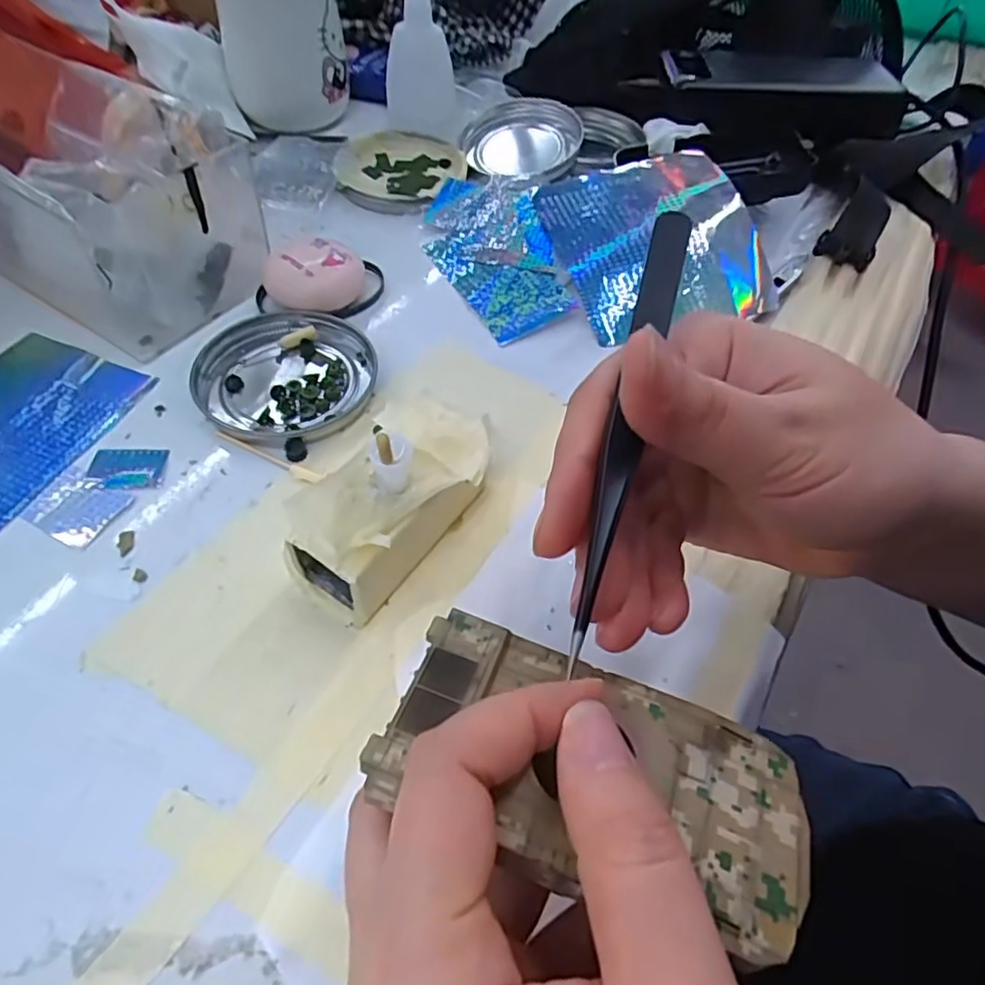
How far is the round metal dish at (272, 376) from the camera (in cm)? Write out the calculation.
Edges: (189, 380), (377, 380)
Actual size ~ 8.5 cm
Apparent size = 377 - 189 = 188 px
Focal length ~ 650 px
Depth = focal length * actual size / apparent size = 650 * 8.5 / 188 = 29.4 cm
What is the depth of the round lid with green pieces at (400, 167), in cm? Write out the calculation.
Edges: (336, 155), (466, 175)
Actual size ~ 8.2 cm
Apparent size = sqrt((466 - 336)**2 + (175 - 155)**2) = 132 px
Depth = focal length * actual size / apparent size = 650 * 8.2 / 132 = 40.4 cm
